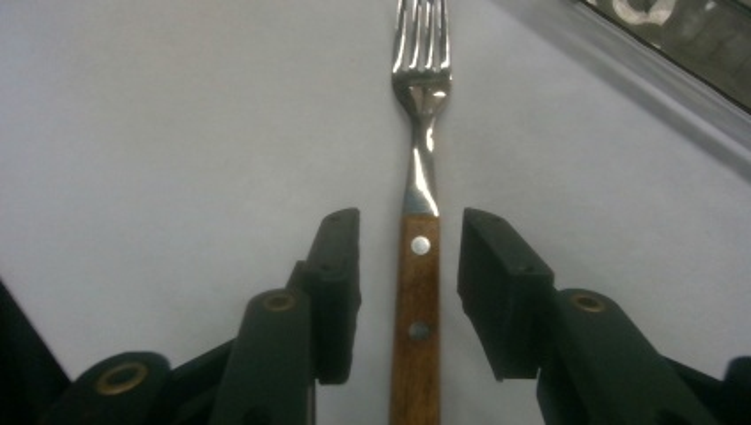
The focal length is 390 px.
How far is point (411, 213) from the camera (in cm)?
14.1
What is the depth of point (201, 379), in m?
0.062
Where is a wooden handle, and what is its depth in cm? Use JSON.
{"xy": [415, 365], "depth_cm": 10.1}
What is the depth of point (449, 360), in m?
0.130
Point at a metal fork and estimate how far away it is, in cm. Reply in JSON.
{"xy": [420, 69], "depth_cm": 16.1}
